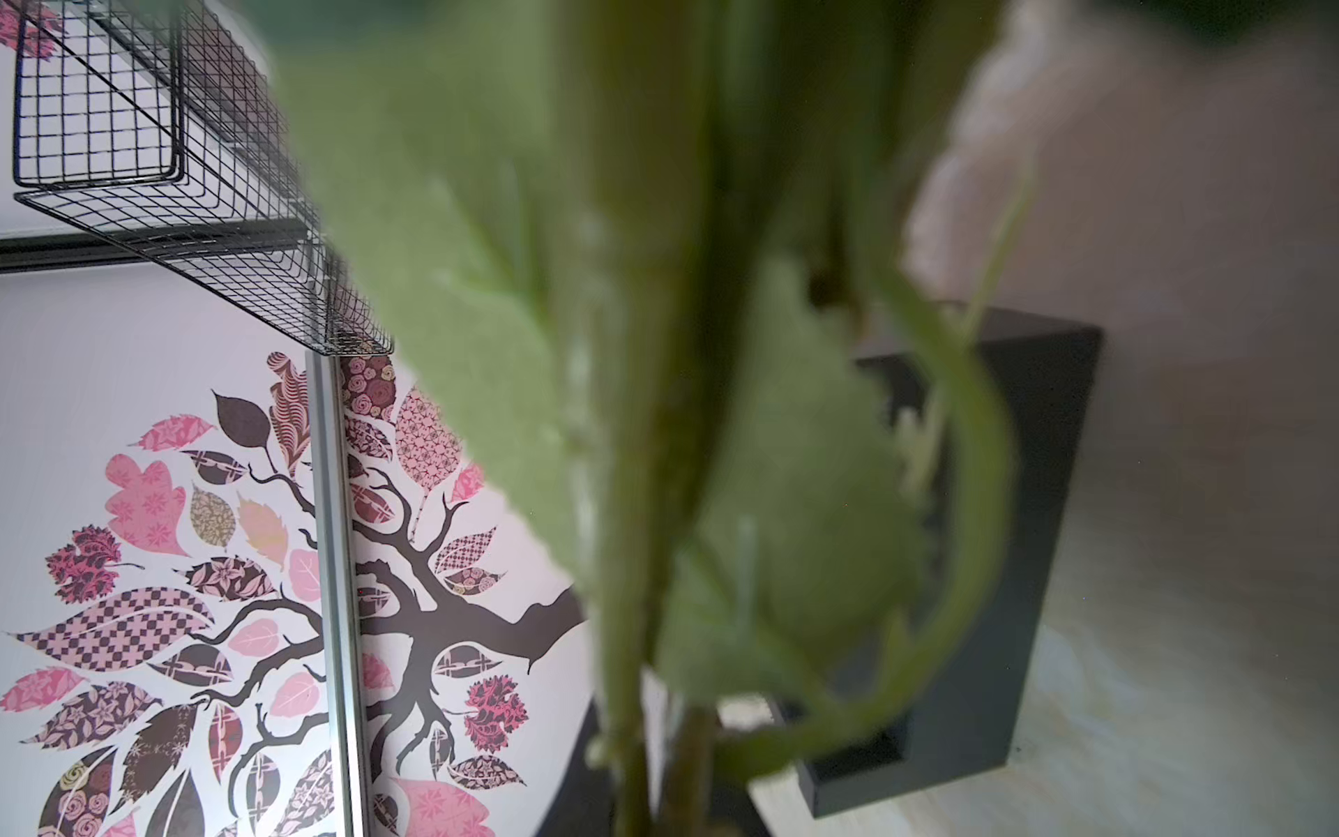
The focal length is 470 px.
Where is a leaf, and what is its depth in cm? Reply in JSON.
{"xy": [118, 632], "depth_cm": 57.3}
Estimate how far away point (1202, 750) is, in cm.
8.9
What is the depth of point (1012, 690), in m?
0.12
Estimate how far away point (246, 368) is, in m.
0.64
